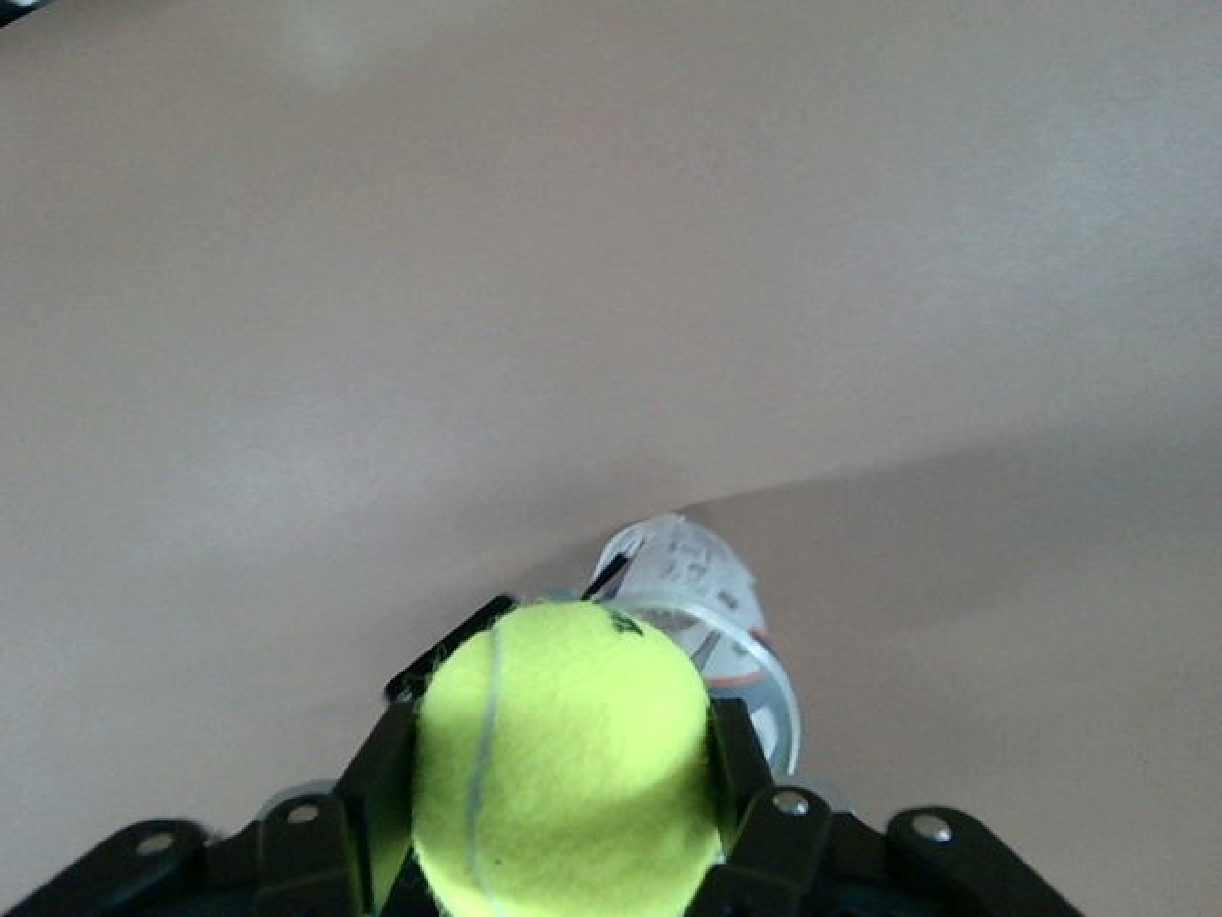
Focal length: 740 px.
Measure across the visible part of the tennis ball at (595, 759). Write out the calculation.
Physical size: about 5.2 cm
Edge pixels: (417, 759), (705, 759)
Size in the image = 705 - 417 = 288 px
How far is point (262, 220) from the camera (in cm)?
43.0
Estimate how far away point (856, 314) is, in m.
0.370
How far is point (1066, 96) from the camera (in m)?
0.340
